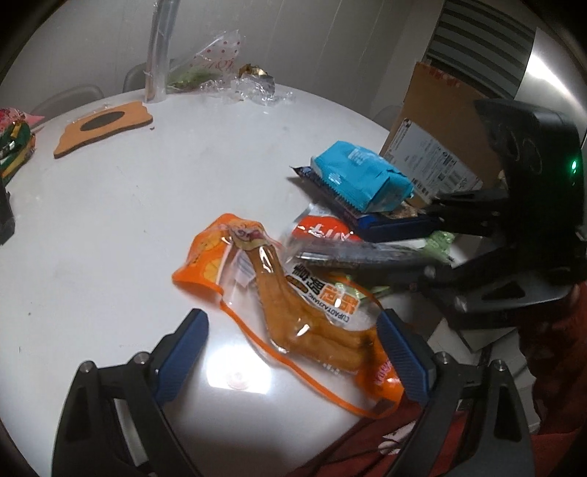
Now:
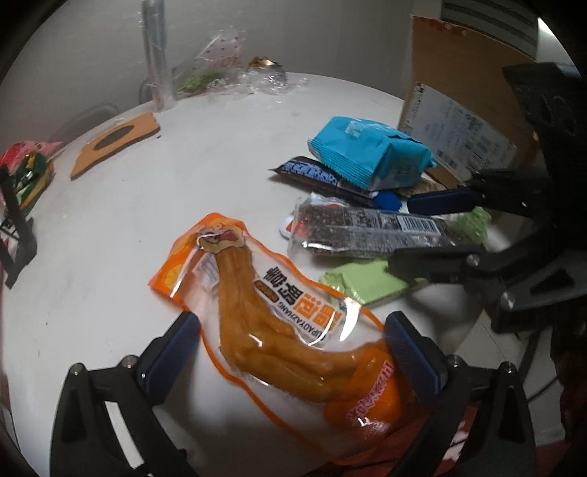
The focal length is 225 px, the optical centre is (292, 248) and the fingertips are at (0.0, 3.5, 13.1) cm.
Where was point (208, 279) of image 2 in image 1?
[242, 273]
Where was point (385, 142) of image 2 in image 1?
[384, 175]
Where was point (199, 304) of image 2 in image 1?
[232, 296]
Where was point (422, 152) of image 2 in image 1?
[407, 186]
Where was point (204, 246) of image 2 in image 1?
[237, 243]
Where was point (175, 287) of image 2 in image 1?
[217, 280]
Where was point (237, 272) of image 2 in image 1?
[274, 267]
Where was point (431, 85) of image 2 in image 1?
[417, 122]
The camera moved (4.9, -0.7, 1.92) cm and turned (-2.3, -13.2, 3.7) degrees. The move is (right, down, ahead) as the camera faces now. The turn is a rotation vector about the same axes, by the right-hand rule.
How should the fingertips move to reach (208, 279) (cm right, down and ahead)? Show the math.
In image 1: (242, 273)
Lens distortion: small
Corrected for the turn = (242, 273) rotated by (2.3, 13.2, -3.7) degrees = (296, 265)
Parallax in x = 296 − 208 = 88 px
Pixels from centre = 296 − 292 = 4 px
Depth = (focal length × move right − pixels from centre × move ahead) / parallax = (225 × 4.9 − 4 × 1.92) / 88 = (1102.5 − 7.68) / 88 = 1094.82 / 88 = 12.4 cm
Right of the camera ≈ -4.8 cm
Down from the camera ≈ 1.8 cm
From the fingertips = (right, down, depth) − fingertips = (-4.8, 1.8, 12.4) − (0.0, 3.5, 13.1) = (-4.8, -1.7, -0.7) cm
Between the fingers? maybe
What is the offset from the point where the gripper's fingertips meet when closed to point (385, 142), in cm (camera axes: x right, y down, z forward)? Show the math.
In image 1: (384, 175)
Lens distortion: noticeable, but triangulation still works here
Corrected for the turn = (384, 175) rotated by (2.3, 13.2, -3.7) degrees = (448, 146)
Parallax in x = 448 − 385 = 63 px
Pixels from centre = 448 − 292 = 156 px
Depth = (focal length × move right − pixels from centre × move ahead) / parallax = (225 × 4.9 − 156 × 1.92) / 63 = (1102.5 − 299.52) / 63 = 802.98 / 63 = 12.7 cm
Right of the camera ≈ 6.1 cm
Down from the camera ≈ -6.9 cm
From the fingertips = (right, down, depth) − fingertips = (6.1, -6.9, 12.7) − (0.0, 3.5, 13.1) = (6.1, -10.4, -0.4) cm
Between the fingers? no
